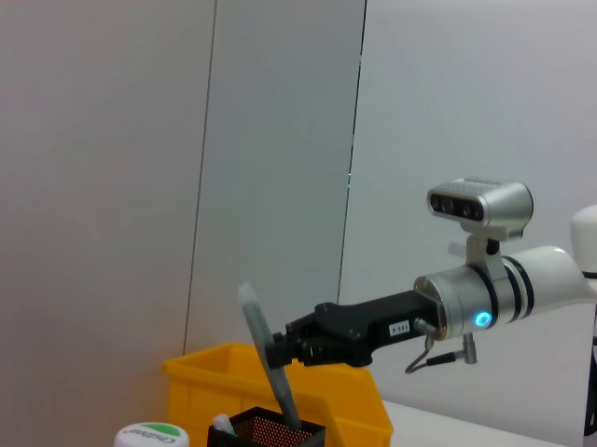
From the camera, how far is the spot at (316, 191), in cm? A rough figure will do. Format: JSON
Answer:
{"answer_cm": 92}
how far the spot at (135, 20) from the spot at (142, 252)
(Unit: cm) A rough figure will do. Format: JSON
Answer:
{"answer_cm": 23}
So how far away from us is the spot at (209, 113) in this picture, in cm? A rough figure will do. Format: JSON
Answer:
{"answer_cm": 67}
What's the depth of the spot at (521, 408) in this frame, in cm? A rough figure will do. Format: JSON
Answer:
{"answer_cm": 89}
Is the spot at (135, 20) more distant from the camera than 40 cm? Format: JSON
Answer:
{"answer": true}
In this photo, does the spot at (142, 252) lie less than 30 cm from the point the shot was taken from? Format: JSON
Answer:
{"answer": false}
